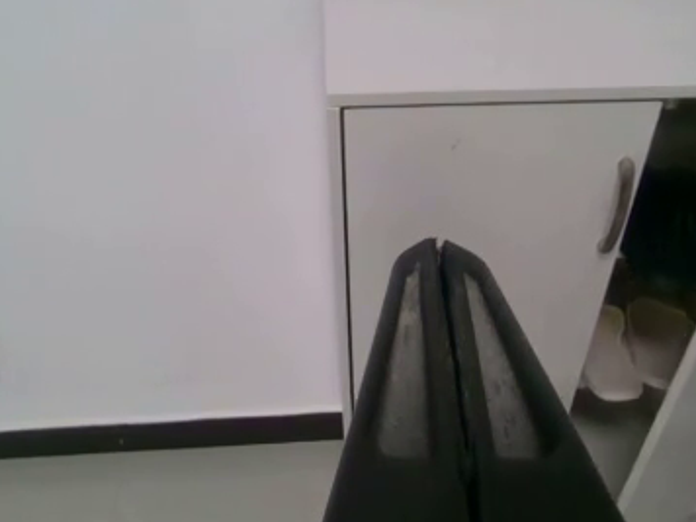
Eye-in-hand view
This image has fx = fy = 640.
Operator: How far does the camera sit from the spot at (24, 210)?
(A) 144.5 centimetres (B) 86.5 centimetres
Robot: B
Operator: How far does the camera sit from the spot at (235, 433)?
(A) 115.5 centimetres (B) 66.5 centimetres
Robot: A
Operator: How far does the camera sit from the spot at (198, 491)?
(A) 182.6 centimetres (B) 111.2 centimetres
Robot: B
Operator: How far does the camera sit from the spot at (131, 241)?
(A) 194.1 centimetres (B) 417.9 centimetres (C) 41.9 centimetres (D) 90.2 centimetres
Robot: D
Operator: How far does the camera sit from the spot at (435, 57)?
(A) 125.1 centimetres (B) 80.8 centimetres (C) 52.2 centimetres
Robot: C
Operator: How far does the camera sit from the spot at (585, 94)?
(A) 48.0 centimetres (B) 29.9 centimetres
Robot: A
